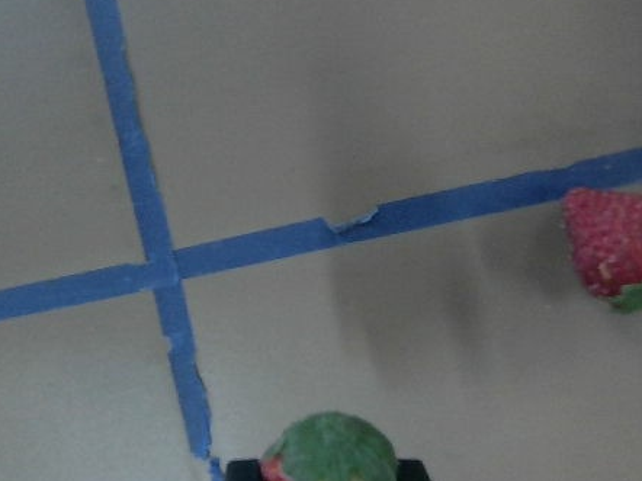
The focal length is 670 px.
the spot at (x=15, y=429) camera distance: 22.0 cm
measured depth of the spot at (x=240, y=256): 21.1 cm
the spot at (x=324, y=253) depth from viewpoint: 21.0 cm
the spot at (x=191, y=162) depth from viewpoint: 21.0 cm
